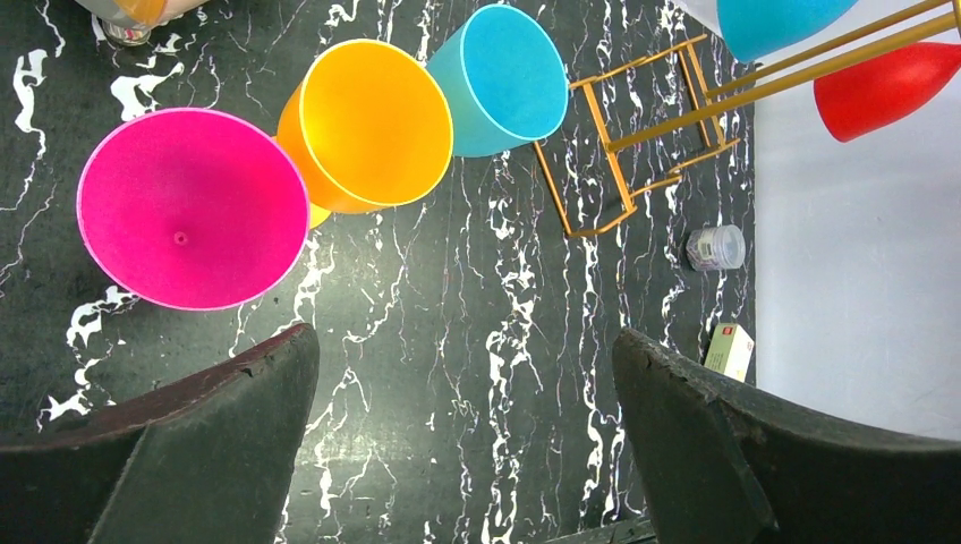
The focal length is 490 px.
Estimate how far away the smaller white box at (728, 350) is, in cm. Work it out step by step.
Actual span: about 5.7 cm
Edges: (711, 345), (750, 356)
Span in pixels = sqrt((750 - 711)^2 + (356 - 345)^2) = 41 px
Depth = focal length * actual span / span in pixels = 490 * 5.7 / 41 = 68.1 cm
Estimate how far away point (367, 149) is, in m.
0.314
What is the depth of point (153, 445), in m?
0.072
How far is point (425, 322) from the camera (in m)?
0.440
